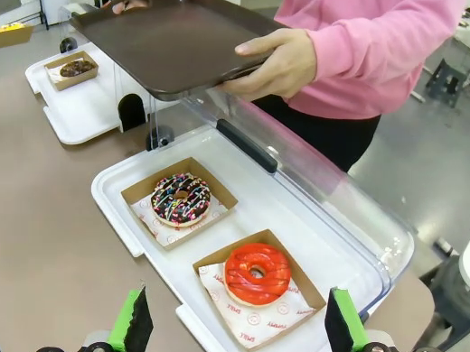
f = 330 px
What's the grasp width for the red donut at (258, 271)? -> It's about 9.0 centimetres across.
What's the minimum gripper opening that fits around the chocolate donut at (181, 197)? -> Best guess: 9.2 centimetres.
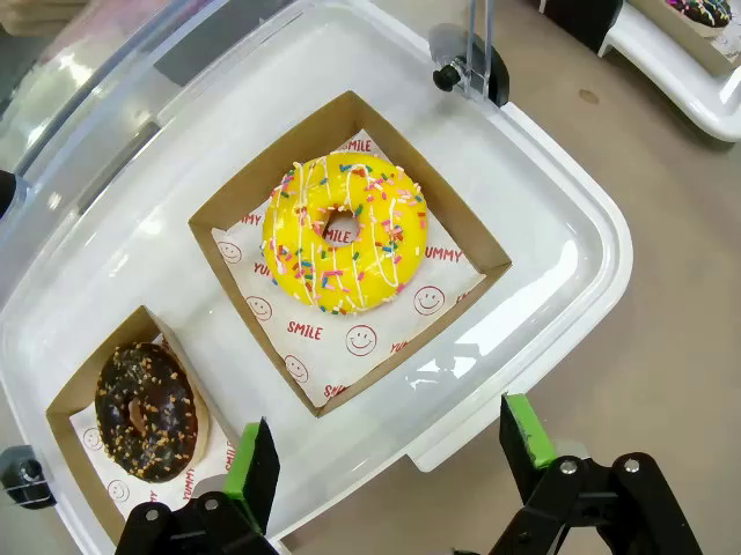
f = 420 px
What's the grasp width for the yellow sprinkled donut at (343, 280)? -> It's about 9.0 centimetres across.
What's the minimum gripper opening that fits around the yellow donut box at (328, 127)? -> Best guess: 13.7 centimetres.
